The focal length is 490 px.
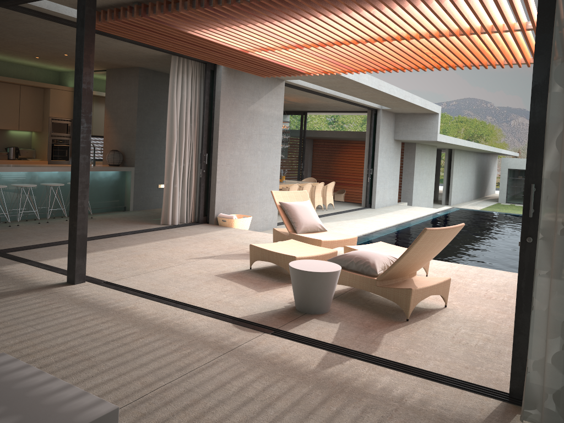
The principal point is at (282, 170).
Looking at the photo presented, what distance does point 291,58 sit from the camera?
23.5 ft

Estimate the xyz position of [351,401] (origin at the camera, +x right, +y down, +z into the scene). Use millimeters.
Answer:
(388, 1298, 2734)

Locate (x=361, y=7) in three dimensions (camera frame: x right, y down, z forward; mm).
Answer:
(769, -1582, 4735)

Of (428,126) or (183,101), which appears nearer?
(183,101)

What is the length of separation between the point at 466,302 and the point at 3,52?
8953 millimetres

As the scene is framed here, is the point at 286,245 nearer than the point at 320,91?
Yes

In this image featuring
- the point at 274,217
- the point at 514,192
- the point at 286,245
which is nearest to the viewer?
the point at 286,245

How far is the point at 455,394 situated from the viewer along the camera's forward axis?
9.48ft

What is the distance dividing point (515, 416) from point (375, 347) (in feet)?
3.56

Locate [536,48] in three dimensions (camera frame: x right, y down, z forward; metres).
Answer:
(1.46, -0.70, 2.80)

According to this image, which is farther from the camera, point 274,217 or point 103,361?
point 274,217

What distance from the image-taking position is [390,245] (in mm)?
6217

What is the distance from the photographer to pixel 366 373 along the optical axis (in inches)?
122

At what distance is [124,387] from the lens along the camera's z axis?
9.04 feet

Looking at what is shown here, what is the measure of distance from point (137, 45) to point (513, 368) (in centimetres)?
693

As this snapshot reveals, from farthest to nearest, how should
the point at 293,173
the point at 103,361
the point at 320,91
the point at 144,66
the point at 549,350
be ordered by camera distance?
the point at 293,173
the point at 320,91
the point at 144,66
the point at 103,361
the point at 549,350

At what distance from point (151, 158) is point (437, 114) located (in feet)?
33.0

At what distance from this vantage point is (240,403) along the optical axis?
2.65 meters

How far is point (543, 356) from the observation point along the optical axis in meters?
2.53

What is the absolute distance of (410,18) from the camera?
5.00m

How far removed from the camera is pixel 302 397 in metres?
2.75

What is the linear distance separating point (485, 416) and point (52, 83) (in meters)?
11.2

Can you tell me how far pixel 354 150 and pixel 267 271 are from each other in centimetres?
1598
